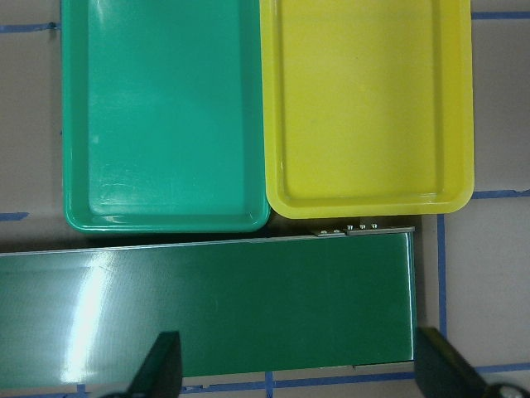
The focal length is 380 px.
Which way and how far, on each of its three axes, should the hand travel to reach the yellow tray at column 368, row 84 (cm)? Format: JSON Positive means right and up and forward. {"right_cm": 12.2, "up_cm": 17.7, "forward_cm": 36.4}
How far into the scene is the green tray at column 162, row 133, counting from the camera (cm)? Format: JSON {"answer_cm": 49.5}
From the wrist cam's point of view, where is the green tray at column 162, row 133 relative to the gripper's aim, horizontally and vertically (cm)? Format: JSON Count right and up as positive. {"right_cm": -14.8, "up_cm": 11.2}
